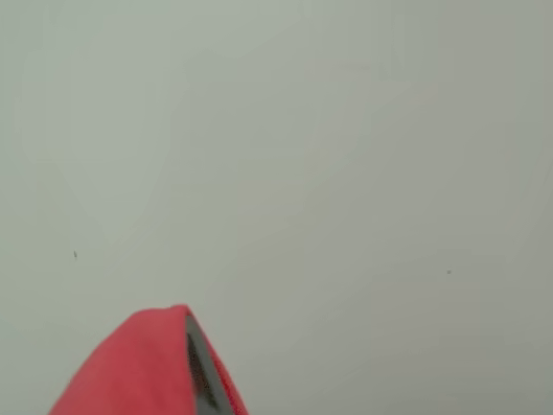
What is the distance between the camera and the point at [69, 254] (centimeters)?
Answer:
62.4 cm
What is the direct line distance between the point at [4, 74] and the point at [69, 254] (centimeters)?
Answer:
22.9 cm
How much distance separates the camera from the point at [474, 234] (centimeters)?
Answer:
81.0 cm
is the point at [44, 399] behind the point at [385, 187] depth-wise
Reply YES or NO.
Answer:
NO
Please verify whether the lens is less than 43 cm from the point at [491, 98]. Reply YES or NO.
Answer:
NO
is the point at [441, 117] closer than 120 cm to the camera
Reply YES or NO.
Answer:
YES
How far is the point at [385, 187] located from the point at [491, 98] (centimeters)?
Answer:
19.2 cm
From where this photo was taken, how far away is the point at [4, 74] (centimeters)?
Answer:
59.7 cm
